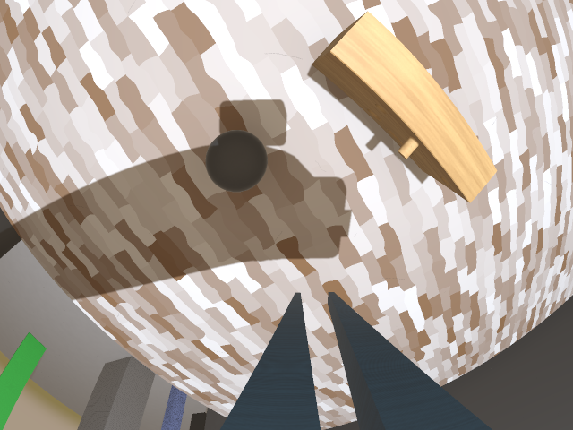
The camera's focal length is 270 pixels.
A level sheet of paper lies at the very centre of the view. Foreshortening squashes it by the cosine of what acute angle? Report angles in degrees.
26 degrees
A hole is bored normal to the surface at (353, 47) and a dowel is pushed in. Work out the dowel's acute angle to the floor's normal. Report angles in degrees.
0 degrees
